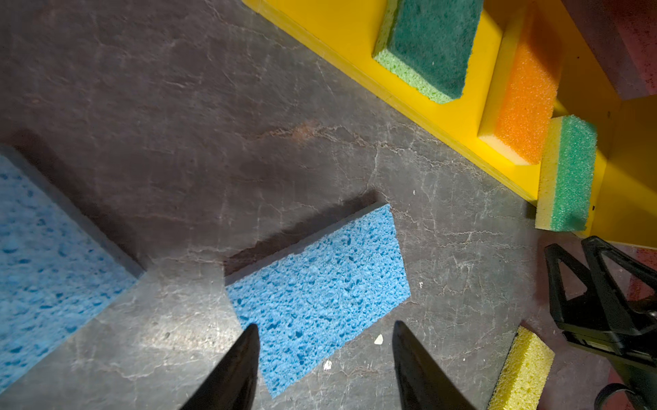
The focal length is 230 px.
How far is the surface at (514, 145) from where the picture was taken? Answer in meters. About 0.205 meters
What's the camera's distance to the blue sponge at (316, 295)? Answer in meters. About 0.150 meters
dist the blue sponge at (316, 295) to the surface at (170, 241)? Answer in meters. About 0.090 meters
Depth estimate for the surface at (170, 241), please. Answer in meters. About 0.127 meters
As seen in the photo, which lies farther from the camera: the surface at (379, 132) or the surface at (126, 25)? The surface at (379, 132)
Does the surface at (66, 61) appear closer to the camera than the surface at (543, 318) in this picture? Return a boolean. True
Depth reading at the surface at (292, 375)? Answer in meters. About 0.147 meters
